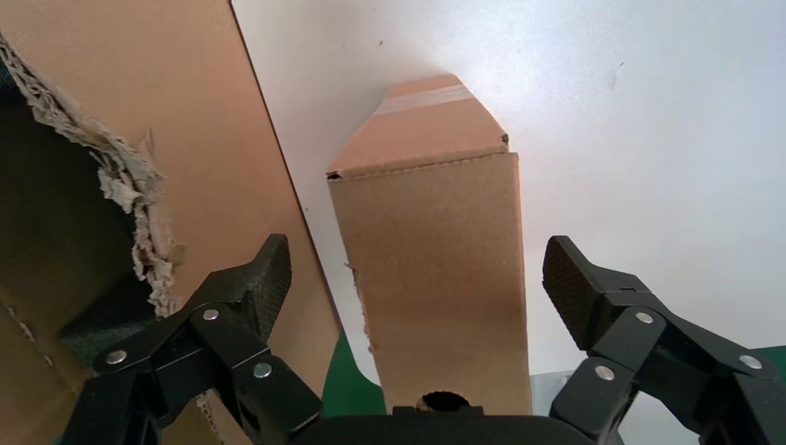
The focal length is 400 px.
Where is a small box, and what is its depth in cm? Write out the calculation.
Pixel: (432, 269)
Opposite edges: (346, 252), (522, 242)
Size in pixels = √((522 - 346)² + (252 - 242)²) = 176 px
Real size ≈ 5.1 cm
Distance from the camera = focal length × real size / size in pixels = 400 × 5.1 / 176 = 11.6 cm
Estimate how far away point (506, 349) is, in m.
0.13
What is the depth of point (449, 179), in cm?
10.7
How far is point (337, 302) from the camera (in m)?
0.47
